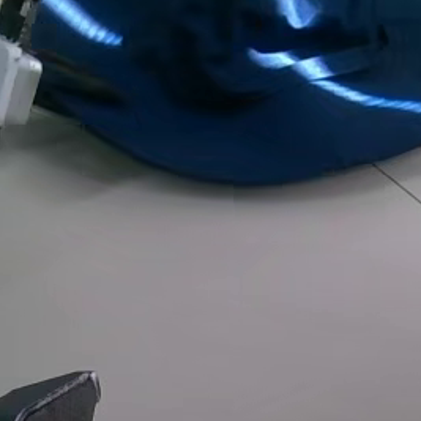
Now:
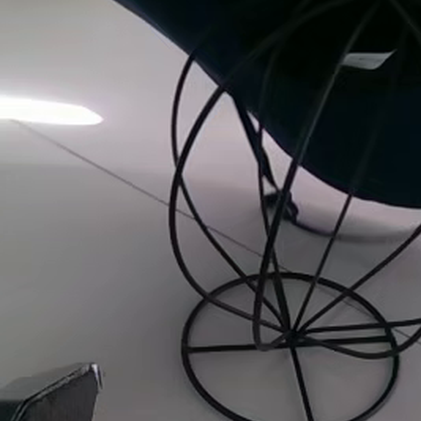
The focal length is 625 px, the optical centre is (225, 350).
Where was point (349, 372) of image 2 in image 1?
out of view
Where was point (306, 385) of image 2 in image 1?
out of view
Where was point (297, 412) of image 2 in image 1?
out of view
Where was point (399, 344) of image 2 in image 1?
out of view
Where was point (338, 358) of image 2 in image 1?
out of view
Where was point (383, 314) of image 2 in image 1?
out of view
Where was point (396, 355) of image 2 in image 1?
out of view
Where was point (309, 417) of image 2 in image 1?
out of view
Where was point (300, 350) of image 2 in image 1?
out of view
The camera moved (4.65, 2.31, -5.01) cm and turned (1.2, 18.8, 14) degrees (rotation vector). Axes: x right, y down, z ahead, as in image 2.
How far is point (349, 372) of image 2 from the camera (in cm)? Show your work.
Match in image 1: out of view, so can't triangulate
Depth ≈ 34.4 cm
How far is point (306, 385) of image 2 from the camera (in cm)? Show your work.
Match in image 1: out of view, so can't triangulate
Depth ≈ 33.7 cm
